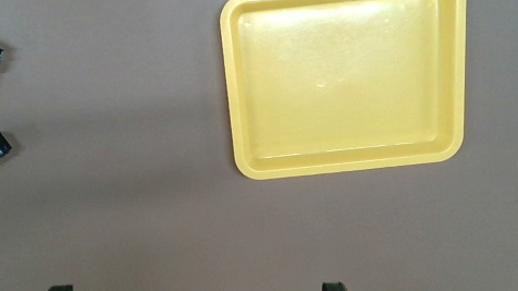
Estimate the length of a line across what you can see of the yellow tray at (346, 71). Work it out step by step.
Physical span ≈ 33.1 cm
Edges: (228, 88), (464, 64)
Span in the image = sqrt((464 - 228)^2 + (88 - 64)^2) = 237 px
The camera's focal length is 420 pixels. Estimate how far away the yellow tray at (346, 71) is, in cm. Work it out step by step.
Distance from the camera = focal length * physical span / span in the image = 420 * 33.1 / 237 = 58.7 cm
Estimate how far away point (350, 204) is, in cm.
65.9
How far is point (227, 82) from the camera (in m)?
0.59
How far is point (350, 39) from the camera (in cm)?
60.2
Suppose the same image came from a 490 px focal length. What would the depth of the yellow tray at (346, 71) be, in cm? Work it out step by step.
Distance from the camera = focal length * physical span / span in the image = 490 * 33.1 / 237 = 68.4 cm
